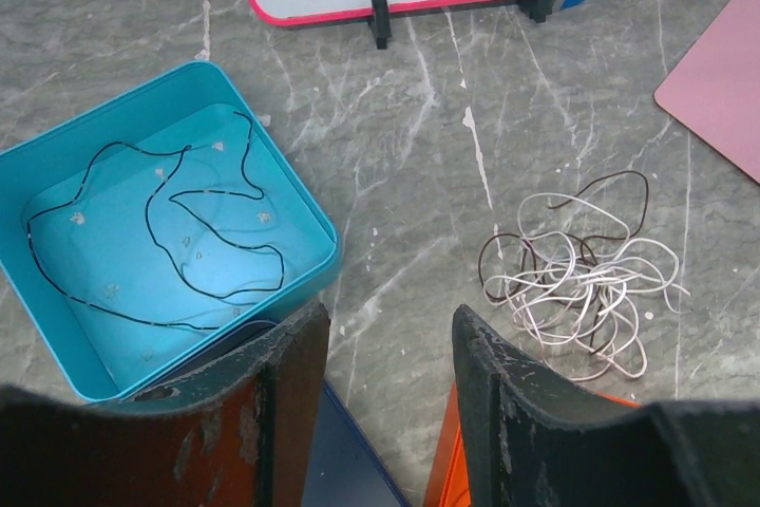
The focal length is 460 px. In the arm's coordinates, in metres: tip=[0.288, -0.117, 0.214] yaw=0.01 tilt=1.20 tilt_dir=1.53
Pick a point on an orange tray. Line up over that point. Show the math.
Orange tray: pixel (451, 486)
Where the gripper would land: (362, 360)
Offset right in the image ~ 0.066 m
Offset up in the image ~ -0.086 m
Image right, in the arm's axes = (cos(yaw), sin(yaw)) = (cos(0.01), sin(0.01)) = (1.000, 0.010)
Image up, in the arm's axes = (-sin(yaw), cos(yaw)) = (-0.010, 1.000)
Move = offset right * image right + offset up * image up = 0.066 * (1.000, 0.010) + (-0.086) * (-0.010, 1.000) = (0.067, -0.085) m
Target = tip + move = (0.288, -0.117) + (0.067, -0.085) = (0.355, -0.202) m
Length of the move = sqrt(0.067**2 + (-0.085)**2) = 0.108 m
Lined up before the move (within 0.02 m)? 0.108 >= 0.02, so no
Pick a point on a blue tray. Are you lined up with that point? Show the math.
Blue tray: pixel (102, 261)
Where the gripper would land: (362, 360)
Offset right in the image ~ -0.196 m
Offset up in the image ~ 0.066 m
Image right, in the arm's axes = (cos(yaw), sin(yaw)) = (cos(0.01), sin(0.01)) = (1.000, 0.010)
Image up, in the arm's axes = (-sin(yaw), cos(yaw)) = (-0.010, 1.000)
Move = offset right * image right + offset up * image up = -0.196 * (1.000, 0.010) + 0.066 * (-0.010, 1.000) = (-0.197, 0.064) m
Target = tip + move = (0.288, -0.117) + (-0.197, 0.064) = (0.091, -0.053) m
Length of the move = sqrt((-0.197)**2 + 0.064**2) = 0.207 m
Lined up (within 0.02 m)? 0.207 >= 0.02, so no
